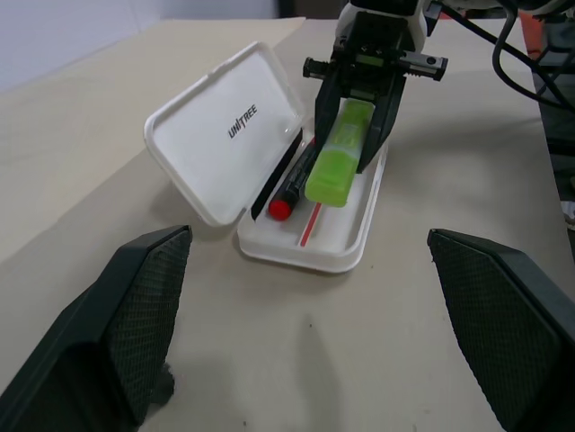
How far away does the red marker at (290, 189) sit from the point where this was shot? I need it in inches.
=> 10.7 inches
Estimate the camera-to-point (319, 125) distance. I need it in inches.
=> 9.8 inches
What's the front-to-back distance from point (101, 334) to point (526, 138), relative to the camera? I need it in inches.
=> 11.0 inches
